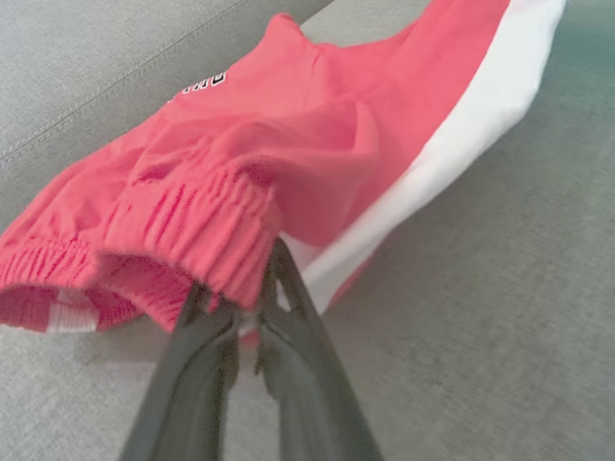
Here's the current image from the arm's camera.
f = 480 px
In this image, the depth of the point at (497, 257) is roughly 18.9 cm.
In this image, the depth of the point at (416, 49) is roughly 22.6 cm.
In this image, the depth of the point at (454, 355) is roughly 16.8 cm.
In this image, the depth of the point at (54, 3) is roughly 50.1 cm.
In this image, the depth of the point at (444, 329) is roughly 17.4 cm.
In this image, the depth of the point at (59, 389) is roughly 18.1 cm.
